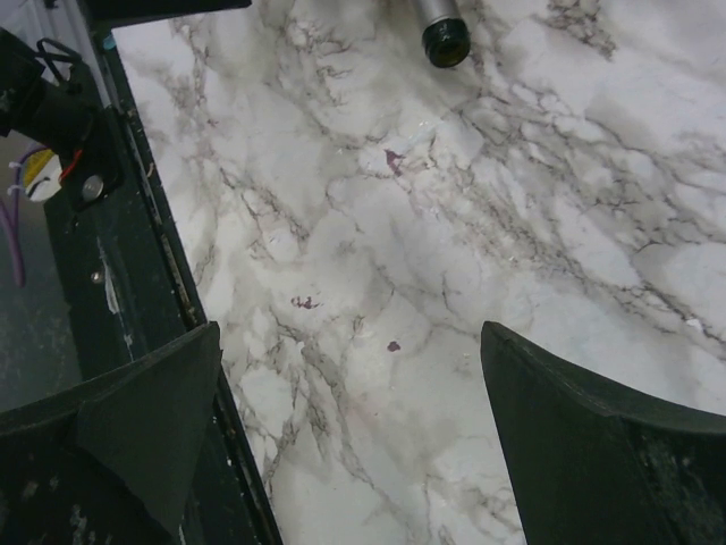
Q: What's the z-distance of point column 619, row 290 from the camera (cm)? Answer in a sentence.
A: The estimated depth of point column 619, row 290 from the camera is 28.0 cm.
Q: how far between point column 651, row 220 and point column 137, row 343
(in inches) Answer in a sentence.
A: The segment joining point column 651, row 220 and point column 137, row 343 has a length of 16.8 in.
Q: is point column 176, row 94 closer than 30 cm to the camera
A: No
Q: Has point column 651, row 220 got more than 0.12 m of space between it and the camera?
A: Yes
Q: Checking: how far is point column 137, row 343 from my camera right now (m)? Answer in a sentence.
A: Point column 137, row 343 has a depth from the camera of 0.411 m.
